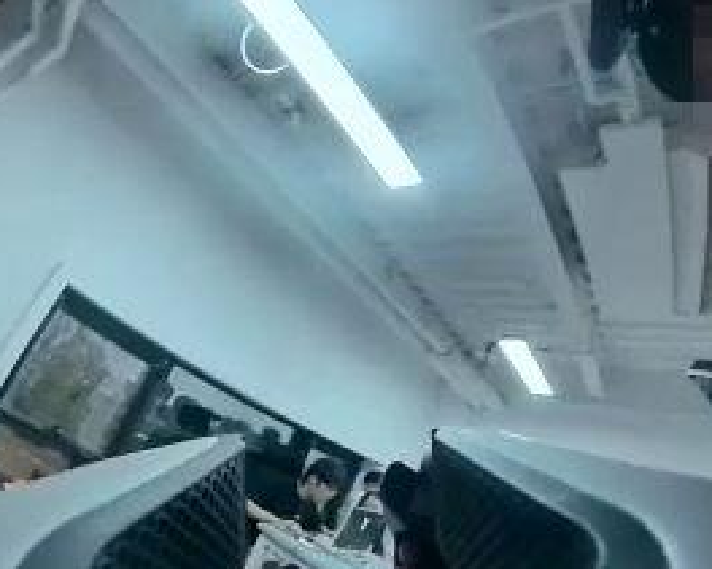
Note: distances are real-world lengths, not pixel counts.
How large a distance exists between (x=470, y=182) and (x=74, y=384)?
2.707 meters

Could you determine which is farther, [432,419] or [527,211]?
[432,419]

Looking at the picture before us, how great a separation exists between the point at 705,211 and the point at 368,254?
2163 mm

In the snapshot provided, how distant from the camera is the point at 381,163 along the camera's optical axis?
1.782 meters

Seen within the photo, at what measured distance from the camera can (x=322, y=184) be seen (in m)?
2.705

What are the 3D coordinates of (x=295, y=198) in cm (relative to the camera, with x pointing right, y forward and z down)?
(-37.9, 248.0, -53.9)

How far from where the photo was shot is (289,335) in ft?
10.926

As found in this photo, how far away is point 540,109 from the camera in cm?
185.7

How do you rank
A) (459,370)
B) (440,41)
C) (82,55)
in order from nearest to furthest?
(440,41) → (82,55) → (459,370)

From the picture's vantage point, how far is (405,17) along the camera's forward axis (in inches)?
63.86

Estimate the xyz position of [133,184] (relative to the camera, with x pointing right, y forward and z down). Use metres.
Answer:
(-1.376, 2.263, -0.603)

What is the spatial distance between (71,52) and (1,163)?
782 mm

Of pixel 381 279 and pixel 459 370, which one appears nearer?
pixel 381 279

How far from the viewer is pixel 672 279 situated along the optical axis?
7.003 ft

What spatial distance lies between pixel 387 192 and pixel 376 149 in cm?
101.1

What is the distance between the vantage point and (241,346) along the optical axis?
297.4cm

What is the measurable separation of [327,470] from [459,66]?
235.0cm

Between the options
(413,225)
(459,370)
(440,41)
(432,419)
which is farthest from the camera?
(432,419)

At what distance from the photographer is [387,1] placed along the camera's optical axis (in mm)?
1586

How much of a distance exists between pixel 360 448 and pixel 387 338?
1.208m

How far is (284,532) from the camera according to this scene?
1.958 metres

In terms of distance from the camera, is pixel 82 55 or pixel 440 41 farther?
pixel 82 55

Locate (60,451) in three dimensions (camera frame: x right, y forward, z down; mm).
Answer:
(-1768, 2064, 1053)
